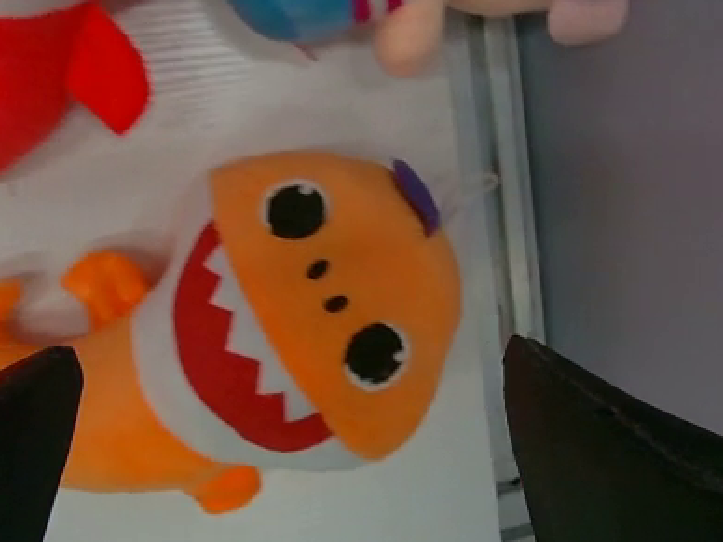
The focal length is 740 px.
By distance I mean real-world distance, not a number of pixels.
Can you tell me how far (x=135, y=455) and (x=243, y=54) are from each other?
6.56 inches

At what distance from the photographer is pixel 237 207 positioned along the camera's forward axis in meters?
0.247

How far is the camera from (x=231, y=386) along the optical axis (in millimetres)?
241

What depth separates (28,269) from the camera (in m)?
0.301

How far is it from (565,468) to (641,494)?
1.01 inches

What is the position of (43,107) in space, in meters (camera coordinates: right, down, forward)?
(-0.112, -0.058, 0.251)

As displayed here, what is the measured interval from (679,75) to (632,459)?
218 mm

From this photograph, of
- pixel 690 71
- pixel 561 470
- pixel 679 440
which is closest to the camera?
pixel 679 440

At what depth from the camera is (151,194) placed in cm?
30.8

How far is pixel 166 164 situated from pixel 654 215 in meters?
0.201

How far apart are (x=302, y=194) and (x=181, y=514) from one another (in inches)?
7.10

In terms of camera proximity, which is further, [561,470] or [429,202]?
[429,202]

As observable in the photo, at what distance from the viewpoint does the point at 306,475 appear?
35.5 cm

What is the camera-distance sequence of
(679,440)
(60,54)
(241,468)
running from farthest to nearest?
1. (241,468)
2. (60,54)
3. (679,440)

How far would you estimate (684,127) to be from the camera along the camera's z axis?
274 mm

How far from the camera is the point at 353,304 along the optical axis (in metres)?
0.243

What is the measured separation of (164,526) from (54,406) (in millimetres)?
233

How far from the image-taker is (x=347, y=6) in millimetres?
253

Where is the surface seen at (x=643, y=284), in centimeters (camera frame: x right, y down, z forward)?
(11.9, 0.5, 31.8)

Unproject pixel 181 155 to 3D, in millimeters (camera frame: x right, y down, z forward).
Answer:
(-76, -49, 308)

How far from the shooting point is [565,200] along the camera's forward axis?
1.178 ft

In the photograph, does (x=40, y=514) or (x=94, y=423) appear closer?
(x=40, y=514)

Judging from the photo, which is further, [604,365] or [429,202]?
[604,365]
